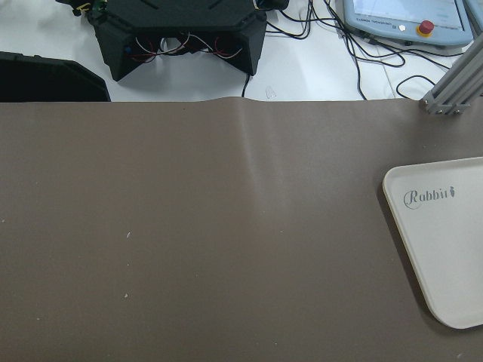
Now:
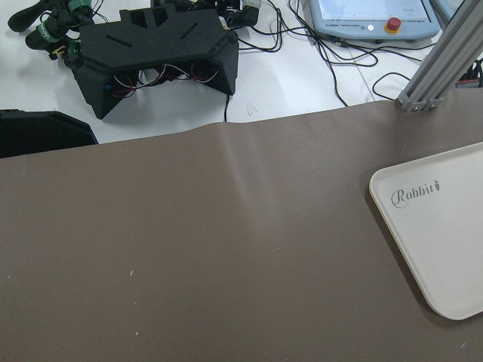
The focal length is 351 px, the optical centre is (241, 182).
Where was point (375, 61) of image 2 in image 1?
[402, 62]
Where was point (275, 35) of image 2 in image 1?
[303, 22]
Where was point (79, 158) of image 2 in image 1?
[90, 113]
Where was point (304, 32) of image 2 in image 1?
[334, 23]
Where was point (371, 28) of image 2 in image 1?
[403, 28]
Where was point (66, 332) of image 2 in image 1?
[54, 284]
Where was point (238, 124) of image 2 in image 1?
[256, 102]
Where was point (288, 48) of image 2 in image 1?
[315, 37]
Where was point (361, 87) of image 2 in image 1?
[384, 86]
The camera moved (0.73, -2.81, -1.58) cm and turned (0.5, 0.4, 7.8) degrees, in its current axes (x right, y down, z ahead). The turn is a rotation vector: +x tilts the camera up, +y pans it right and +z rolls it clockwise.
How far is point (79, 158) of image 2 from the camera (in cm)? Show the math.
In image 1: (90, 113)
Lens distortion: small
Without the rotation = (90, 113) rotated by (-0.5, -0.4, -7.8) degrees = (80, 137)
Disparity in y = 137 − 158 = -21 px
Pixels from centre = 137 − 182 = -45 px
Depth = (focal length × move down − pixels from centre × move ahead) ÷ disparity = (351 × (-2.81) − (-45) × (-1.58)) ÷ (-21) = (-986.31 − 71.1) ÷ (-21) = -1057.41 ÷ (-21) = 50.4 cm
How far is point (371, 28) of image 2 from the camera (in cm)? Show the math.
In image 1: (403, 28)
Lens distortion: small
Without the rotation = (403, 28) rotated by (-0.5, -0.4, -7.8) degrees = (377, 12)
Disparity in y = 12 − 28 = -16 px
Pixels from centre = 12 − 182 = -170 px
Depth = (focal length × move down − pixels from centre × move ahead) ÷ disparity = (351 × (-2.81) − (-170) × (-1.58)) ÷ (-16) = (-986.31 − 268.6) ÷ (-16) = -1254.91 ÷ (-16) = 78.4 cm
